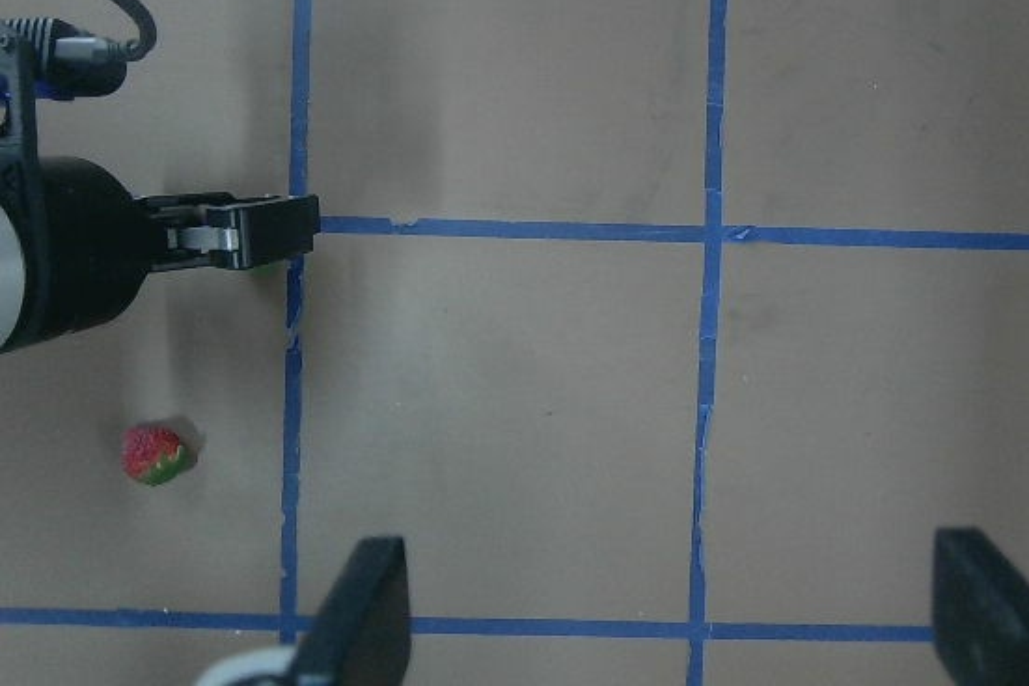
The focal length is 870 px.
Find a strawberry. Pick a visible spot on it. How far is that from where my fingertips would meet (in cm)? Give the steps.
Where the fingertips would meet: at (664, 553), depth ~ 16.0 cm
Strawberry: at (155, 453), depth ~ 48.4 cm
Ahead = object depth - fingertip depth = 48.4 - 16.0 = 32.4 cm
Right of the fingertips ~ -26.1 cm
Down from the fingertips ~ 6.1 cm
Distance = sqrt(ahead**2 + right**2 + down**2) = sqrt(32.4**2 + (-26.1)**2 + 6.1**2) = 42.0 cm
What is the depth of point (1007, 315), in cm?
51.6
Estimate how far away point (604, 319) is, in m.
0.511
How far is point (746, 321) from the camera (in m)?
0.513
